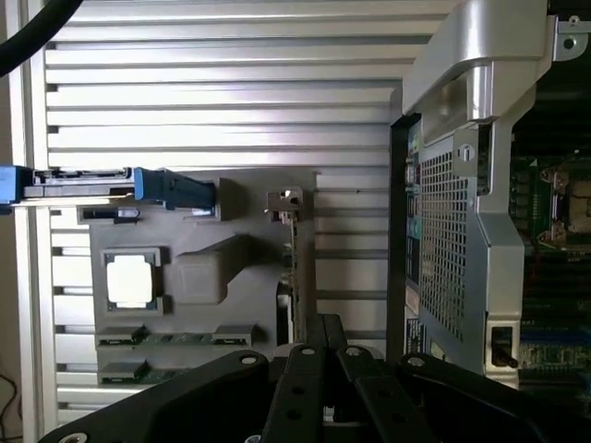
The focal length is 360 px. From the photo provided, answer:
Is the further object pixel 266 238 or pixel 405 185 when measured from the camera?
pixel 266 238

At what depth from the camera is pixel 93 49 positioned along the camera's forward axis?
1.144ft

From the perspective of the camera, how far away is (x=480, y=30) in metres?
0.170

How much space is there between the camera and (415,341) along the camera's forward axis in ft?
1.086

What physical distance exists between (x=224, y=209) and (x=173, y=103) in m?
0.121

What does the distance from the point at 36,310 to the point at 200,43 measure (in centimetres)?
31.4

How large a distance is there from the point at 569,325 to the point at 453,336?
0.601 ft

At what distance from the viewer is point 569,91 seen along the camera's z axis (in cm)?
29.4

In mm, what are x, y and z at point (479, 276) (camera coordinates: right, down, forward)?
(93, 26, 182)

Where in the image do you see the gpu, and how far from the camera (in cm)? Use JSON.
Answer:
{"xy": [294, 277], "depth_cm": 26.9}

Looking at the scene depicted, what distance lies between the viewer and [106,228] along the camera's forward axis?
35.0 cm

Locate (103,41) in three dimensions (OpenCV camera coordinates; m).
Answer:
(-0.185, -0.178, 0.347)

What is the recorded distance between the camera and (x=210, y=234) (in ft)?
1.137

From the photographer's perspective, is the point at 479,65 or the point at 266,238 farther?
the point at 266,238

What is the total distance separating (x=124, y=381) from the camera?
335 mm

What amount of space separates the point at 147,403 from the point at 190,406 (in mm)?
10

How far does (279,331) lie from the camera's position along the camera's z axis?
27.3 cm

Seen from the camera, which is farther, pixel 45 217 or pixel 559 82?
pixel 45 217
